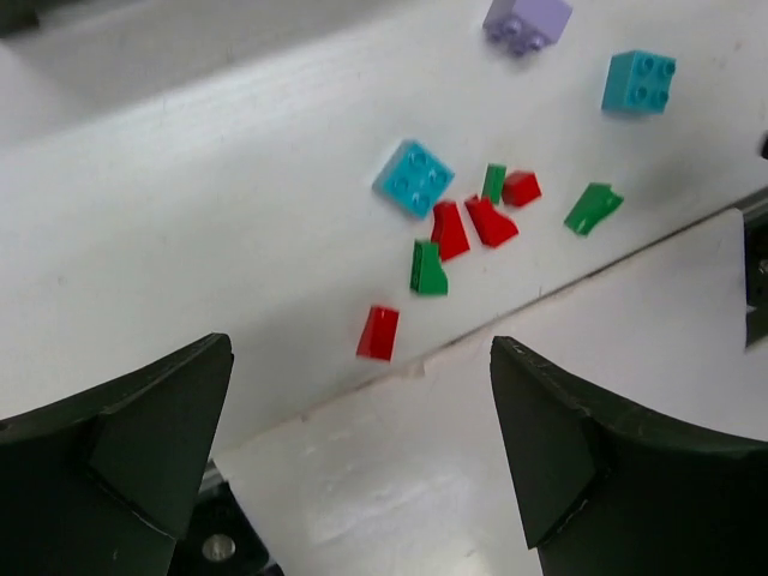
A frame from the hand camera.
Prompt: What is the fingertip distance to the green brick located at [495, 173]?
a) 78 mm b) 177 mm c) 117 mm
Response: b

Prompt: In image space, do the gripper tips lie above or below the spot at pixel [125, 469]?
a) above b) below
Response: a

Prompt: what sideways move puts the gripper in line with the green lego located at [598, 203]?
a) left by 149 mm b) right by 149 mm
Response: b

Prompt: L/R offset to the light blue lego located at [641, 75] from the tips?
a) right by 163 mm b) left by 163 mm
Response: a

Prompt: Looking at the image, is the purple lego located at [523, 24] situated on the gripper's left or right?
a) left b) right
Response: b

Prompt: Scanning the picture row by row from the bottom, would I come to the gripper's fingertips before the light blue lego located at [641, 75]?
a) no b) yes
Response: b

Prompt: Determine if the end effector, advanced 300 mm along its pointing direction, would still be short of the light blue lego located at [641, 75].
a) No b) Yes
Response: a

